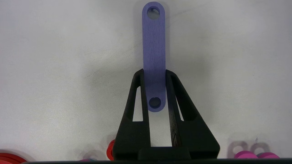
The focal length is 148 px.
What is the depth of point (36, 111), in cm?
13.2
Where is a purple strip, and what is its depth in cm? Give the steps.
Position in the image: (154, 45)
Endpoints: (143, 57), (165, 56)
Size in the image = sqrt((165 - 143)^2 + (57 - 56)^2) = 22 px
Real size: about 1.7 cm
Distance from the camera = focal length * real size / size in the image = 148 * 1.7 / 22 = 11.4 cm
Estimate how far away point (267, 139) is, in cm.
13.3
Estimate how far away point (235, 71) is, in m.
0.125
